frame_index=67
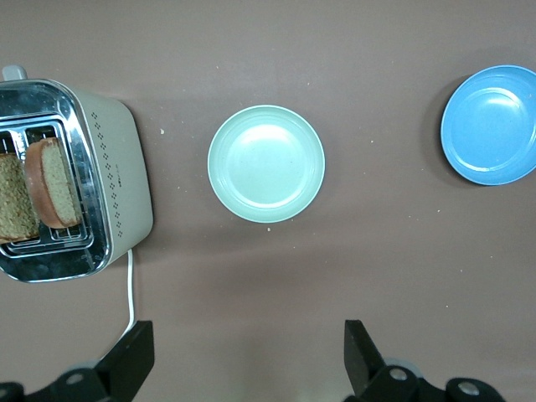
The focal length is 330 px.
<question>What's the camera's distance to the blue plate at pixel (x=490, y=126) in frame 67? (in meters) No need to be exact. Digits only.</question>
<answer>0.56</answer>
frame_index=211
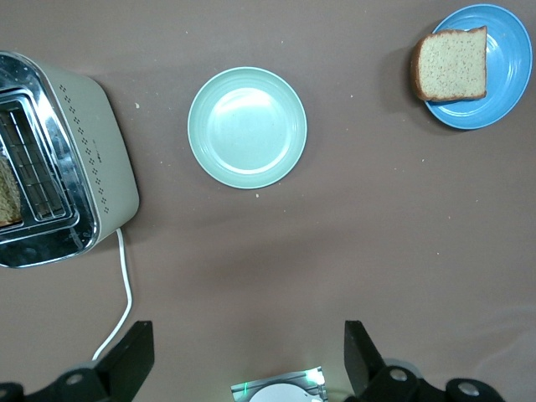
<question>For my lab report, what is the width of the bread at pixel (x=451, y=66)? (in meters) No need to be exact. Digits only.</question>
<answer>0.13</answer>
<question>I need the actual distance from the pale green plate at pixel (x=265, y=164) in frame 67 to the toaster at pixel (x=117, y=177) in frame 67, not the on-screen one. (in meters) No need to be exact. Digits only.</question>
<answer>0.24</answer>
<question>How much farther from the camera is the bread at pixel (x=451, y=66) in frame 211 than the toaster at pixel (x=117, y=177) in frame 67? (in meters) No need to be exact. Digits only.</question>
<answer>0.08</answer>
